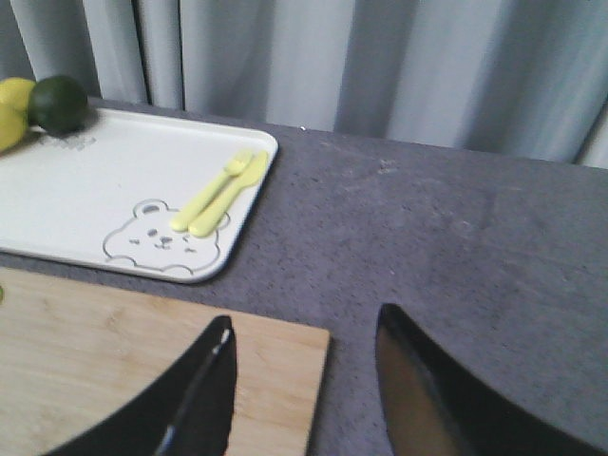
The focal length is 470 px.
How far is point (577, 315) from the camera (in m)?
0.42
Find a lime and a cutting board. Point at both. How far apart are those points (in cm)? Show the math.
Lime: at (58, 104), depth ≈ 56.8 cm
Cutting board: at (83, 346), depth ≈ 35.9 cm
Gap across the image ≈ 26.5 cm
Depth gap = 56.8 - 35.9 = 20.9 cm
Distance = sqrt(gap across the image^2 + depth gap^2) = sqrt(26.5^2 + 20.9^2) = 33.7 cm
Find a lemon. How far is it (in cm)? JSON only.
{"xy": [15, 121], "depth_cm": 55.8}
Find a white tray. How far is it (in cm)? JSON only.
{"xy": [91, 197], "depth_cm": 51.2}
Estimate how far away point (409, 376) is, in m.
0.09
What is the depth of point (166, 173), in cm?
55.2
